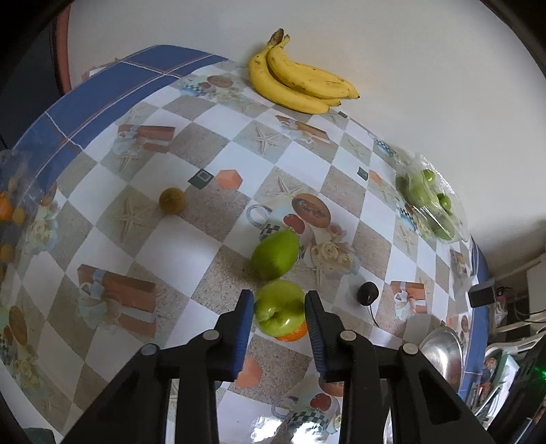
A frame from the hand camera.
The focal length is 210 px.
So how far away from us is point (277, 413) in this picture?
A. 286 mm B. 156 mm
B.
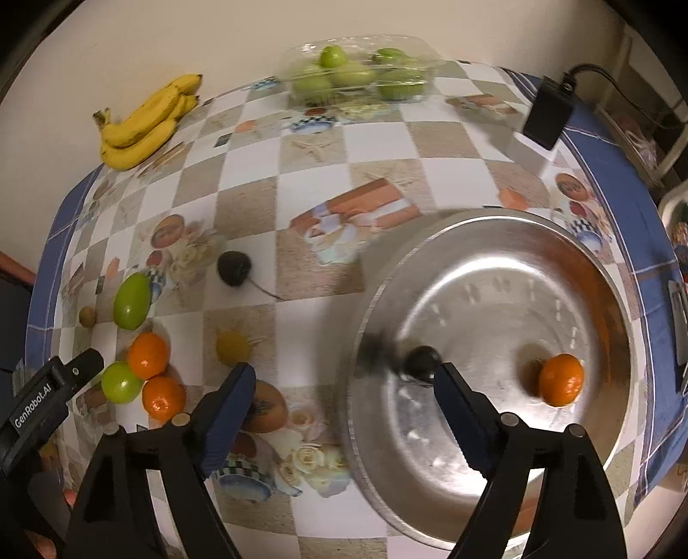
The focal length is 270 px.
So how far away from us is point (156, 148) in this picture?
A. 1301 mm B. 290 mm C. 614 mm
B.
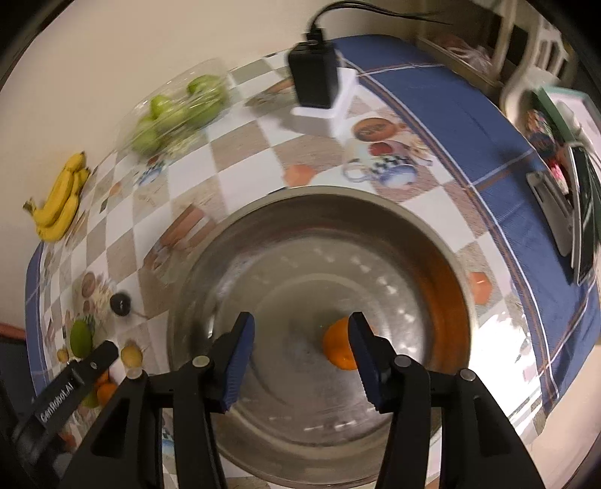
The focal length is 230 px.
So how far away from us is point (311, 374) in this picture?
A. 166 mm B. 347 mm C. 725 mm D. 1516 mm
A.
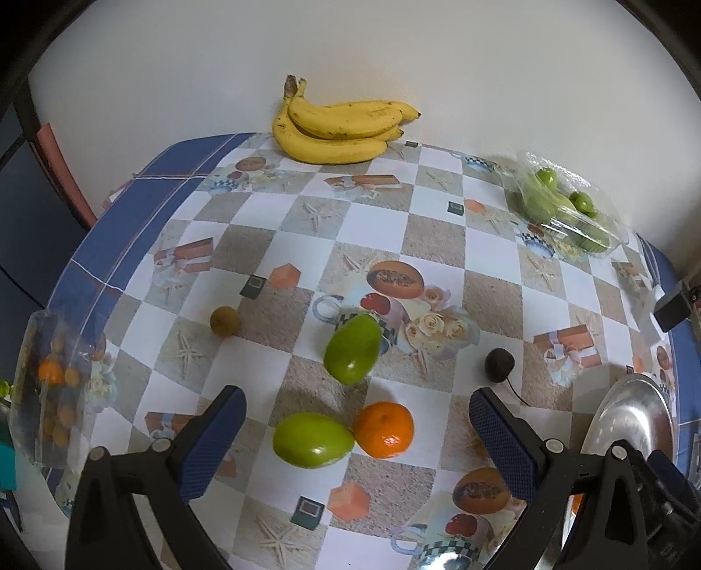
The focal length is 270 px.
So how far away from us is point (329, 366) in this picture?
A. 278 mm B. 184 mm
B.
